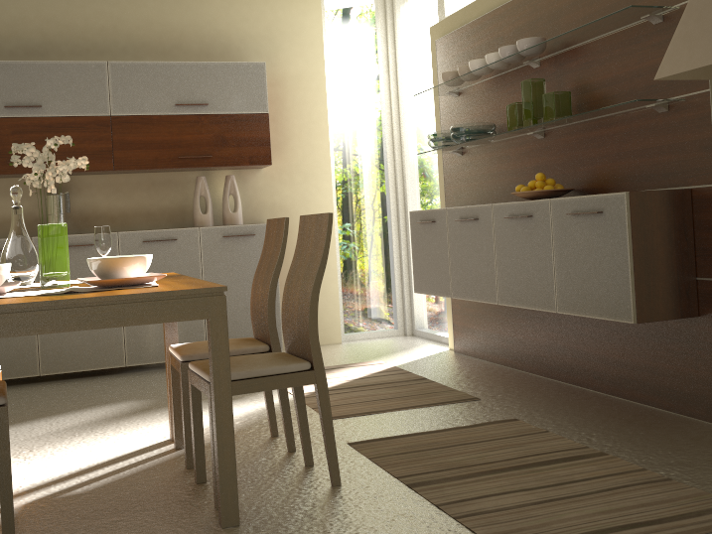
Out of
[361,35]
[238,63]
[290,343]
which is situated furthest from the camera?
[361,35]

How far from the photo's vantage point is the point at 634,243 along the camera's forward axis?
12.4 feet

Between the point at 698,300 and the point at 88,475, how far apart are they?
2715 mm

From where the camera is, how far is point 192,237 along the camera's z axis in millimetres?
6488

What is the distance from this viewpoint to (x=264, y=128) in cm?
664

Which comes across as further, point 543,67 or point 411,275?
point 411,275

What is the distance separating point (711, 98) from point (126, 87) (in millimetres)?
4140

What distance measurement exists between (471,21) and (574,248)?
89.6 inches

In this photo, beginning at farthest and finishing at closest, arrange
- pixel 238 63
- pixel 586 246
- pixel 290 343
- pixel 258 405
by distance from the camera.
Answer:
1. pixel 238 63
2. pixel 258 405
3. pixel 586 246
4. pixel 290 343

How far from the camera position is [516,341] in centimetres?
548

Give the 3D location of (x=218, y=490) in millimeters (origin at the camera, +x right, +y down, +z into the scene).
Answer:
(-450, 734, 2938)

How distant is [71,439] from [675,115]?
10.7ft

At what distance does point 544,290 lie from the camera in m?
4.46

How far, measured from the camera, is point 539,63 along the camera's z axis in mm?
4958

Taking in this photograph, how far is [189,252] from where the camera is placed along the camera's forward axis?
6486 millimetres

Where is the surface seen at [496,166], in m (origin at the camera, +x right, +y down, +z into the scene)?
(0.89, -0.64, 5.56)

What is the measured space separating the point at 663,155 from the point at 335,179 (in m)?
3.66

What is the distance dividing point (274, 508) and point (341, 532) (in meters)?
0.37

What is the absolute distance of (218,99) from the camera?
21.4 feet

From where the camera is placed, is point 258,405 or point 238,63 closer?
point 258,405

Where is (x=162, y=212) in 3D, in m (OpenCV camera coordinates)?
(-1.48, -0.42, 6.75)

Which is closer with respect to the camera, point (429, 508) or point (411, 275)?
point (429, 508)

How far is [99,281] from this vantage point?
3.07 metres
